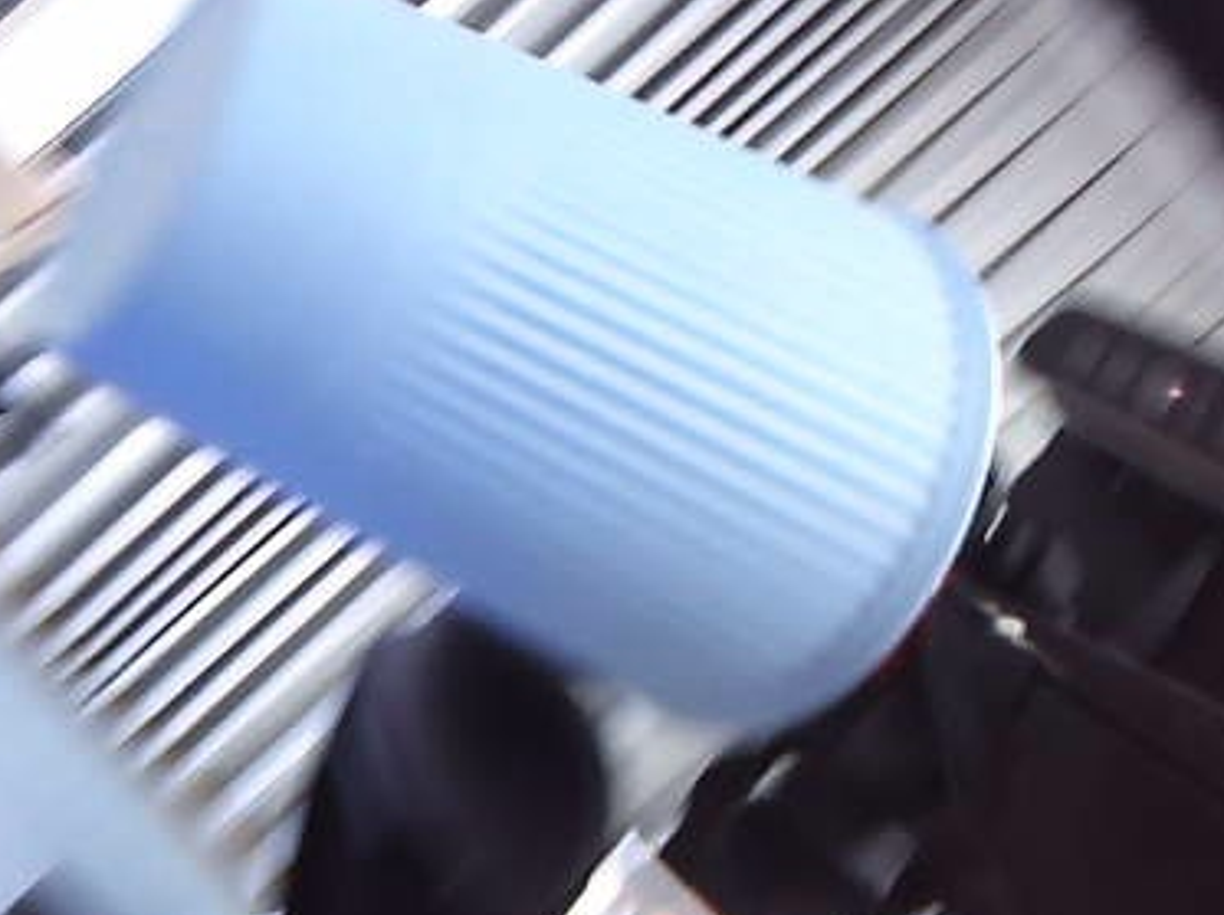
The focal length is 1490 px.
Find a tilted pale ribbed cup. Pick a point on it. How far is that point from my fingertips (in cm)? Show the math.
Where the fingertips would meet: pixel (430, 637), depth ~ 13.3 cm
Tilted pale ribbed cup: pixel (506, 339), depth ~ 18.3 cm
Forward = object depth - fingertip depth = 18.3 - 13.3 = 5.0 cm
Right of the fingertips ~ 0.9 cm
Down from the fingertips ~ -2.6 cm
Distance = sqrt(forward**2 + right**2 + down**2) = sqrt(5.0**2 + 0.9**2 + (-2.6)**2) = 5.7 cm
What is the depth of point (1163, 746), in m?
0.100
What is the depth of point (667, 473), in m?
0.183
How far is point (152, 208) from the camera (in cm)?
19.0
